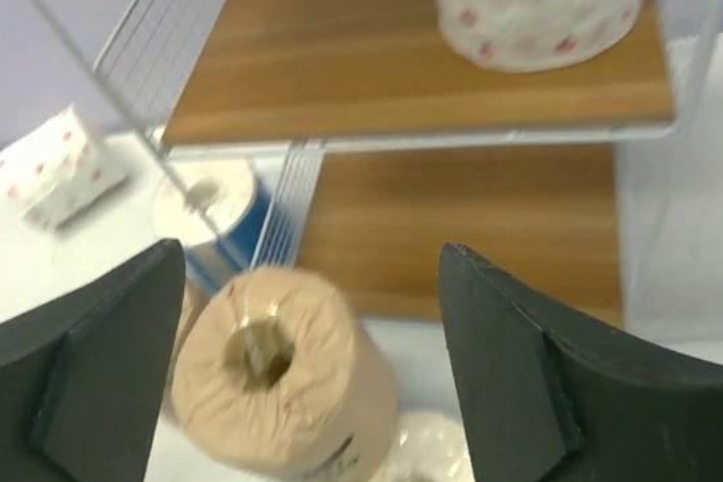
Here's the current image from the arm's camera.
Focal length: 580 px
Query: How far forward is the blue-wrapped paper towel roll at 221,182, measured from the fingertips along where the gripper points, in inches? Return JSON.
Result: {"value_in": 10.4}
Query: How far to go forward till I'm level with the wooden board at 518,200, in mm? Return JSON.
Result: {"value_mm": 246}
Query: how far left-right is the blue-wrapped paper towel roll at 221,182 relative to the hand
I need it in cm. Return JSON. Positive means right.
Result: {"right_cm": -9.0}
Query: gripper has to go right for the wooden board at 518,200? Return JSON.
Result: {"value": true}
